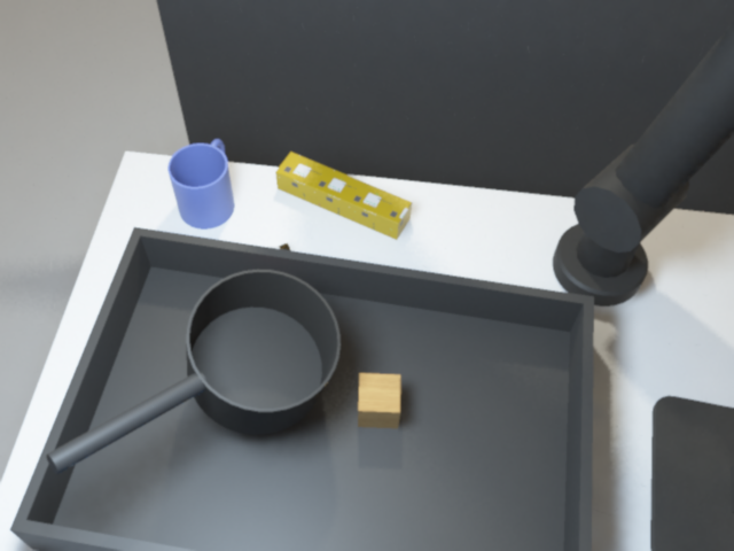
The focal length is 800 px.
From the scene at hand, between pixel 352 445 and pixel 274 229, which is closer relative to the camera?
pixel 352 445

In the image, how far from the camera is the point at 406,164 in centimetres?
158.3

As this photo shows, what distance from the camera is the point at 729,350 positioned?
1.060m

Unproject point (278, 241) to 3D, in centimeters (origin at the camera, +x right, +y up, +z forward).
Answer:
(-12.6, 4.8, 113.8)

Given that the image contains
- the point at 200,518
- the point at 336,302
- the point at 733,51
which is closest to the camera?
the point at 733,51

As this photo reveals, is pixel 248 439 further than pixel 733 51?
Yes

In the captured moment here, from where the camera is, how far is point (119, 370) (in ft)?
3.336

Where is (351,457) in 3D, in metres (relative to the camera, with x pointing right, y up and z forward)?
(-0.019, -0.218, 0.962)

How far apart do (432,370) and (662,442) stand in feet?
0.955

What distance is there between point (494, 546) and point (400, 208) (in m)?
0.467

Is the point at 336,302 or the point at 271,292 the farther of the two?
the point at 336,302

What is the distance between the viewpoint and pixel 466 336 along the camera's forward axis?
1.057 meters

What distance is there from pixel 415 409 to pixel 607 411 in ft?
0.790

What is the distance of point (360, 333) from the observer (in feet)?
3.463

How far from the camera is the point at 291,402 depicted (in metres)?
0.956

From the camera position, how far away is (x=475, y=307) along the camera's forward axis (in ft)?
3.455

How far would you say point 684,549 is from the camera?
0.905 m

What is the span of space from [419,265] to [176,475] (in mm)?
426

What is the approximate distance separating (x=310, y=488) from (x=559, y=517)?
29.0 cm

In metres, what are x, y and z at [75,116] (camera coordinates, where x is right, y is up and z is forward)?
(-0.772, 0.420, 2.125)

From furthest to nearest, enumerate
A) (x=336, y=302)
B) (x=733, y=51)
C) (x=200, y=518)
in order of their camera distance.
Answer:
(x=336, y=302)
(x=200, y=518)
(x=733, y=51)

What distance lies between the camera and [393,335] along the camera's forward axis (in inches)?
41.54

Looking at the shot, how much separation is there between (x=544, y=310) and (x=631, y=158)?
0.225 metres
